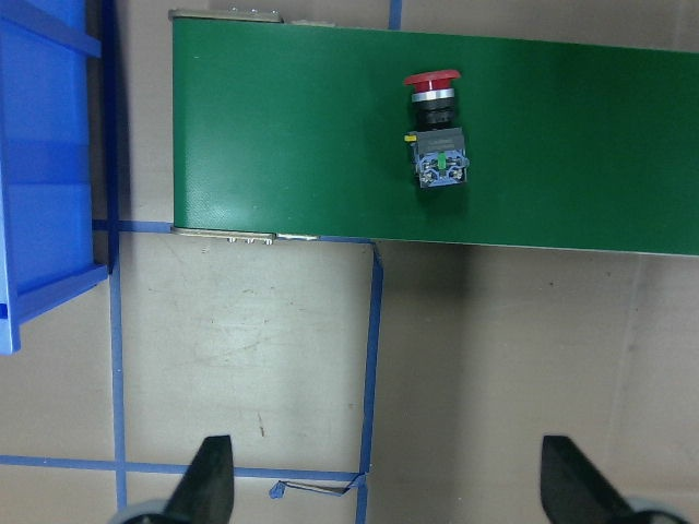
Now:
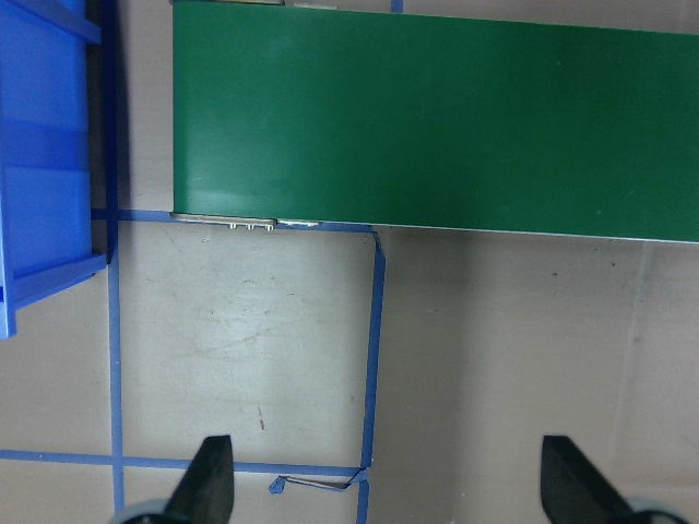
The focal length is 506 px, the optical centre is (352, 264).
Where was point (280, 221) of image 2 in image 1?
[279, 235]
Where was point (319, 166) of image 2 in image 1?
[317, 181]
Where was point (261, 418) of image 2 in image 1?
[261, 425]
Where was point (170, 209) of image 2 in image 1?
[171, 220]
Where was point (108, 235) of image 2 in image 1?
[109, 245]
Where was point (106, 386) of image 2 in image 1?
[108, 394]
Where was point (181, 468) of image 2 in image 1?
[183, 473]
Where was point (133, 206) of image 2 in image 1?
[134, 217]
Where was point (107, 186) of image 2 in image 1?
[108, 197]
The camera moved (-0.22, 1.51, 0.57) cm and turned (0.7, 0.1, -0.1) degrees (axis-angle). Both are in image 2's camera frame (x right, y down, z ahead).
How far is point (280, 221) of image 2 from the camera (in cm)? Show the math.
Match in image 1: (279, 235)
Lens distortion: small
Corrected for the turn = (279, 235) rotated by (-0.7, -0.1, 0.1) degrees = (278, 241)
Disparity in y = 241 - 221 = 20 px
Pixels from centre = 241 - 264 = -23 px
Depth = (focal length * move down - pixels from centre * move ahead) / disparity = (506 * 1.51 - (-23) * 0.57) / 20 = (764.06 - (-13.11)) / 20 = 777.17 / 20 = 38.9 cm
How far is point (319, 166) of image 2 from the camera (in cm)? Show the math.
Match in image 1: (317, 181)
Lens distortion: small
Corrected for the turn = (317, 181) rotated by (-0.7, -0.1, 0.1) degrees = (316, 187)
Disparity in y = 187 - 166 = 21 px
Pixels from centre = 187 - 264 = -77 px
Depth = (focal length * move down - pixels from centre * move ahead) / disparity = (506 * 1.51 - (-77) * 0.57) / 21 = (764.06 - (-43.89)) / 21 = 807.95 / 21 = 38.5 cm
